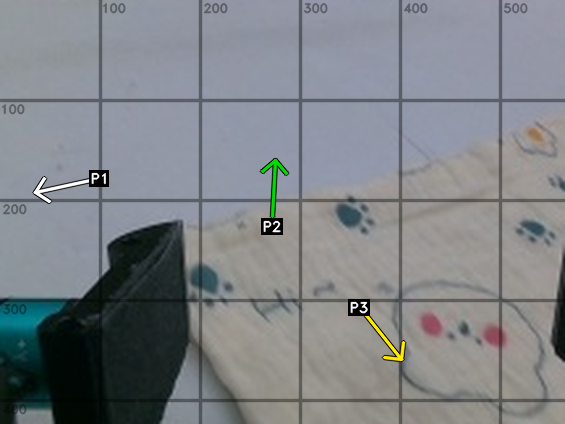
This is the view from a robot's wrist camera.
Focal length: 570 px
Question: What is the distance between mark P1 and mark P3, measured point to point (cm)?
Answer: 13.3 cm.

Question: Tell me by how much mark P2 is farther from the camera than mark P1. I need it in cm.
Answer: 3.9 cm.

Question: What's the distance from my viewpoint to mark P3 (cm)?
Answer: 17.3 cm.

